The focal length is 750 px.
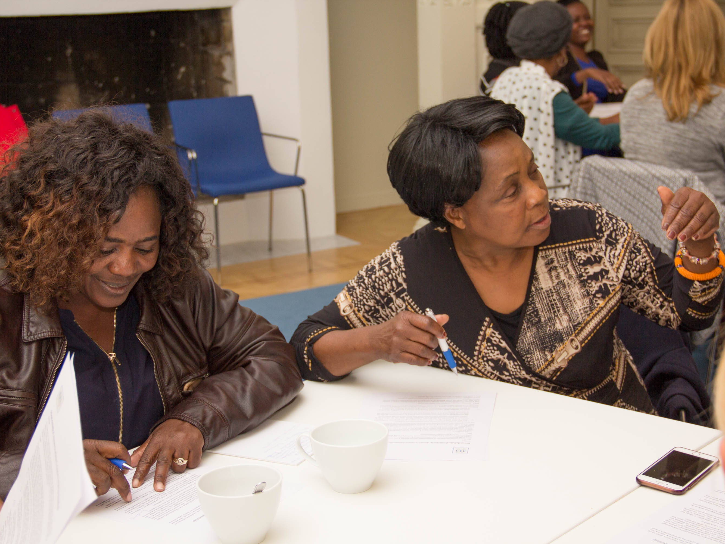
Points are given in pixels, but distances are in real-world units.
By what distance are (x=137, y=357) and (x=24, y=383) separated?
0.22 m

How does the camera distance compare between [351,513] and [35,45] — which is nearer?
[351,513]

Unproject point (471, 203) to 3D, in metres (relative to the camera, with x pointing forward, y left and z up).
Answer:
(1.51, -0.22, 0.14)

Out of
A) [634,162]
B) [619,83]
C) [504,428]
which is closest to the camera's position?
[504,428]

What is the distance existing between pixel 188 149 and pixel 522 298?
314 centimetres

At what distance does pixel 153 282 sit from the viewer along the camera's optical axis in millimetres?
1413

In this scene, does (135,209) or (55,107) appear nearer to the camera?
(135,209)

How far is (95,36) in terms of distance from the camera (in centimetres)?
487

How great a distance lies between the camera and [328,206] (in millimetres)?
5414

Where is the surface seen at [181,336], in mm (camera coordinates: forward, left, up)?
(1422, 341, -121)

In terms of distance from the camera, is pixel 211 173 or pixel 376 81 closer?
pixel 211 173

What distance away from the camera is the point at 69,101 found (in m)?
1.57

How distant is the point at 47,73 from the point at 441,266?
4.03 meters

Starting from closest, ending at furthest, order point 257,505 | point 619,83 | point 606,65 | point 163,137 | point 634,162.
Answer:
1. point 257,505
2. point 163,137
3. point 634,162
4. point 619,83
5. point 606,65

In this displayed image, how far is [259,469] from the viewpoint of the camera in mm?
975

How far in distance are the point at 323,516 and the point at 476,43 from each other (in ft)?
14.7

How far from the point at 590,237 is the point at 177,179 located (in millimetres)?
823

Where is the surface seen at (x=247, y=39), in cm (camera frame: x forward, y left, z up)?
(512, 78, 158)

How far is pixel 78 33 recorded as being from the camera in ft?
15.8

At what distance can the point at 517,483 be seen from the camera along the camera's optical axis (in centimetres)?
103

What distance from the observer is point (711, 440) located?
110 centimetres

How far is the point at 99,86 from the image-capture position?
4.93 metres

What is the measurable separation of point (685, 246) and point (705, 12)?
1.52 meters
